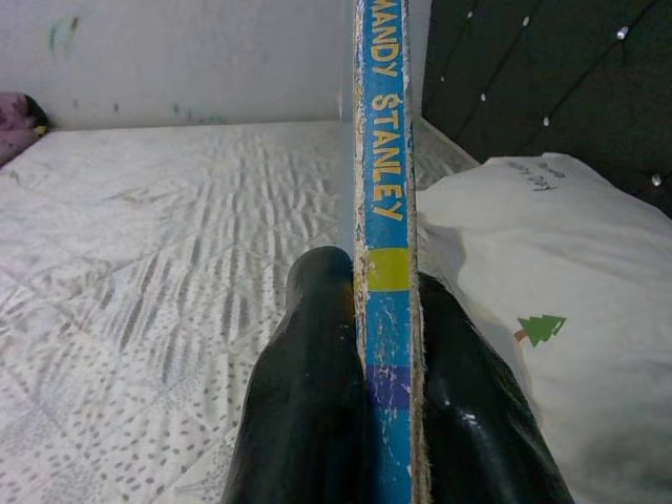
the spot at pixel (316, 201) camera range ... 95 centimetres
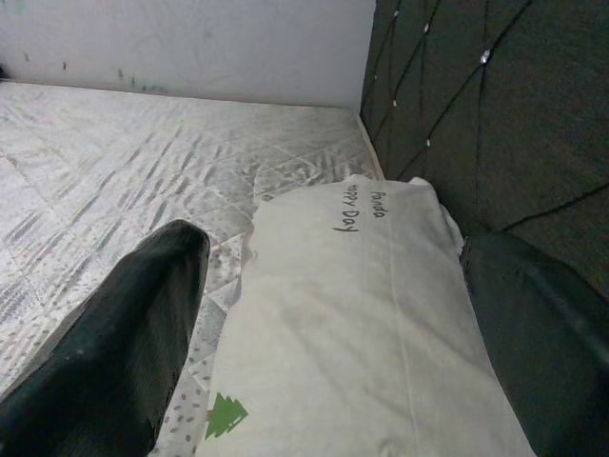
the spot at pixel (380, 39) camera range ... 110 centimetres
